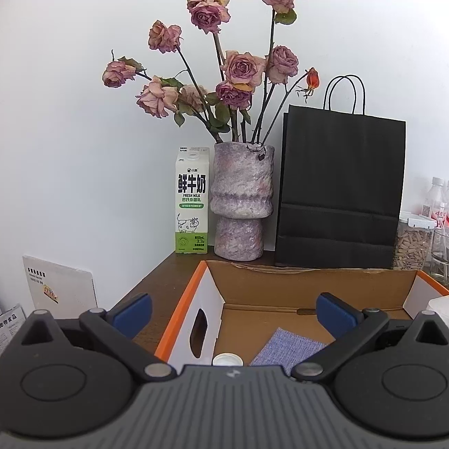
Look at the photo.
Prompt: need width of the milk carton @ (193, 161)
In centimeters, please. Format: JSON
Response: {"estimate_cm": 6.9}

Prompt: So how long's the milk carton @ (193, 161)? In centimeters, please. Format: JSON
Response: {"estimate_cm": 23.2}

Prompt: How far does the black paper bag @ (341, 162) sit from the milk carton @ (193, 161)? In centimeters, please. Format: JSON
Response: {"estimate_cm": 29.9}

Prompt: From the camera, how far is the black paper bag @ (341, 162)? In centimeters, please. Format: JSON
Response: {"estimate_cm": 46.2}

